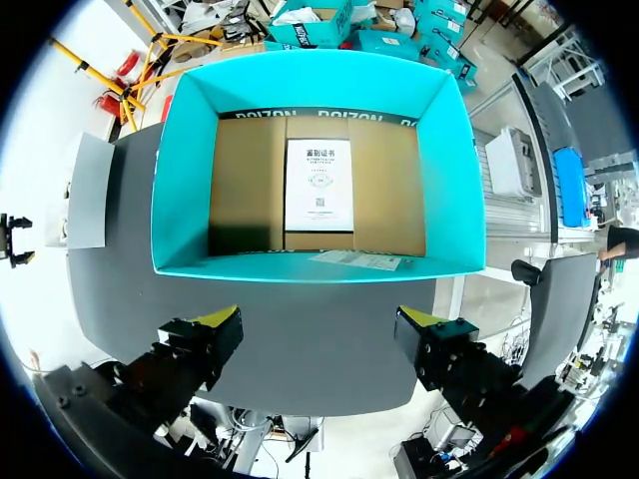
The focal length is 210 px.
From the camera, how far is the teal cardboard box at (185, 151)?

about 245 mm

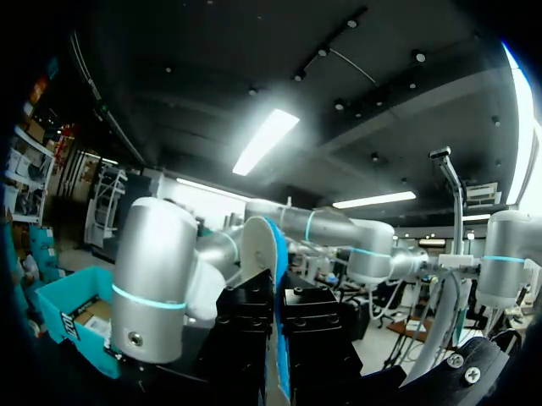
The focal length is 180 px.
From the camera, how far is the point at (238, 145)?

about 3451 mm

